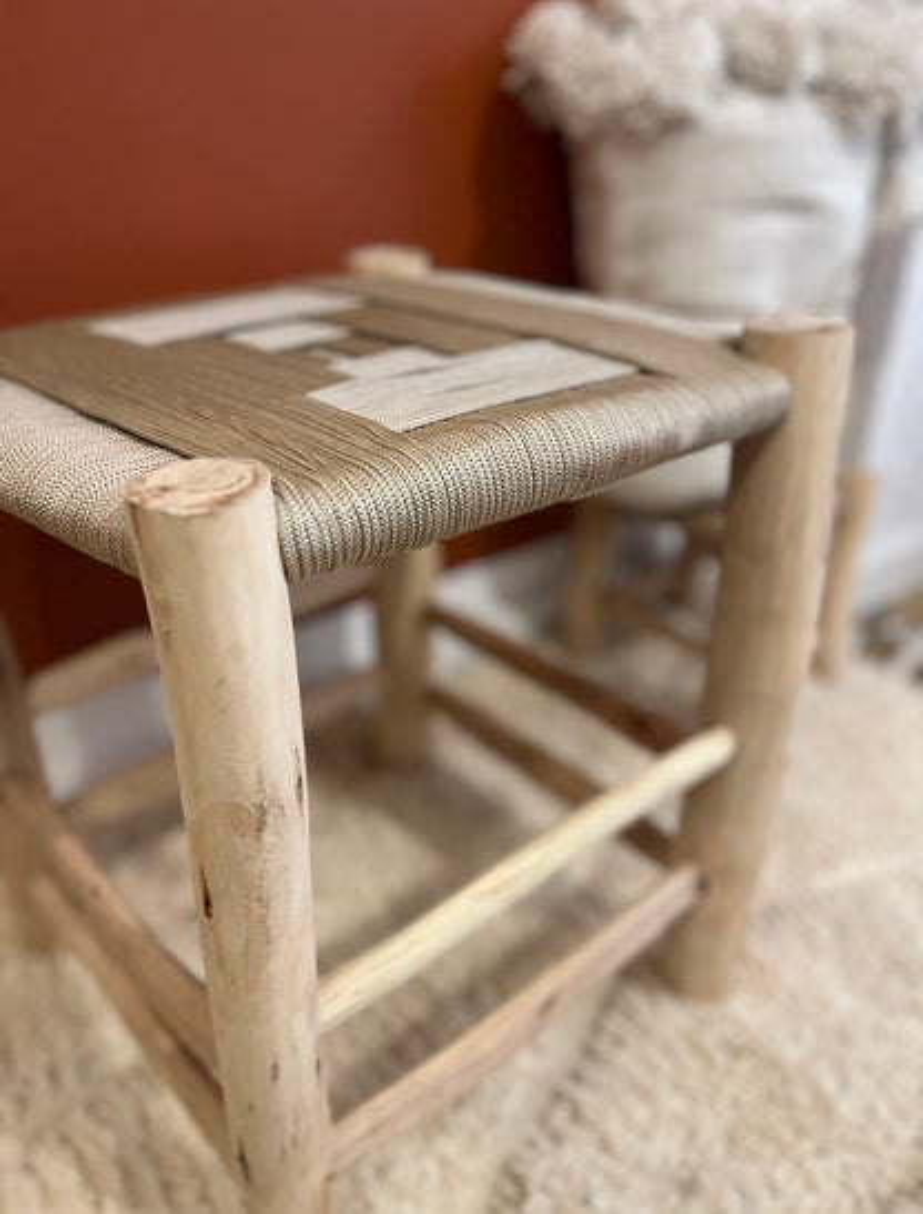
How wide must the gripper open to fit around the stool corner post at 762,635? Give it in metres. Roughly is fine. 0.06 metres
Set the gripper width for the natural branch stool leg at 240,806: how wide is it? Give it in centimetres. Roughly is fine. 6 centimetres
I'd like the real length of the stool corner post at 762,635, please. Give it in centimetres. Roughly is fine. 44 centimetres
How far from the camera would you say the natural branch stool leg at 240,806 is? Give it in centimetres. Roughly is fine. 68 centimetres
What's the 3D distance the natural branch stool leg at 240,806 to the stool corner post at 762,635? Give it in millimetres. 382 millimetres
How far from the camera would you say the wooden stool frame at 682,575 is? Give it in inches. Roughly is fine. 57 inches
